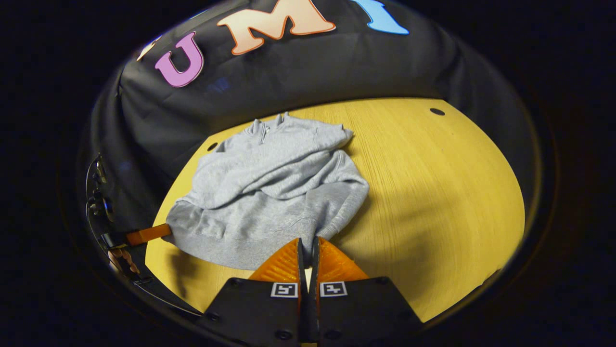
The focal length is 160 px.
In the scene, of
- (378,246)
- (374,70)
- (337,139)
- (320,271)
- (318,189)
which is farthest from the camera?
(374,70)

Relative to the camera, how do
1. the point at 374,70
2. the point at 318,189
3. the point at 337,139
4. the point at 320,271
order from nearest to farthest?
1. the point at 320,271
2. the point at 318,189
3. the point at 337,139
4. the point at 374,70

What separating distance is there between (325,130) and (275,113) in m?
0.35

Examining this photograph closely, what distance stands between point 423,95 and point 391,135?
38.5 cm

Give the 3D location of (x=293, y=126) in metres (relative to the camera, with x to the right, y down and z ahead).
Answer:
(-0.043, -0.164, 0.413)

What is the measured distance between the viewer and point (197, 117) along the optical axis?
54.0cm

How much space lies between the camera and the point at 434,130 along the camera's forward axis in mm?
295

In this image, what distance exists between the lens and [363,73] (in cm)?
39.7

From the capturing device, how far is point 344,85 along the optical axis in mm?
447

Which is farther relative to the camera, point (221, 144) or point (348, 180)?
point (221, 144)

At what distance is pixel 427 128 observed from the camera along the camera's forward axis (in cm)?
30.6

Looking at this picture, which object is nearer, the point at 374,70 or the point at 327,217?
the point at 327,217

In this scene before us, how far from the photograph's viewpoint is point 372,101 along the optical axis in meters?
0.46

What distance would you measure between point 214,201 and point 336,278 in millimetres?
307

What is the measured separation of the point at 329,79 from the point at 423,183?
0.47 meters

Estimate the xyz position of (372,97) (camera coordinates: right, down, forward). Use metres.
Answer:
(0.239, -0.346, 0.474)

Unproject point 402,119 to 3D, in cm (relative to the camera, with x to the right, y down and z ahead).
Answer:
(26.8, -18.9, 35.4)

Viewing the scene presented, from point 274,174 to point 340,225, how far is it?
0.504 feet

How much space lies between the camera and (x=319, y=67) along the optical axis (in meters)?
0.40

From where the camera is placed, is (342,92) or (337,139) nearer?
(337,139)

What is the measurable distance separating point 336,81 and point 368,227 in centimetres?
52.1

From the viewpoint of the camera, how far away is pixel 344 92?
47.2 cm

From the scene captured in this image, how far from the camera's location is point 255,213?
25.6 cm
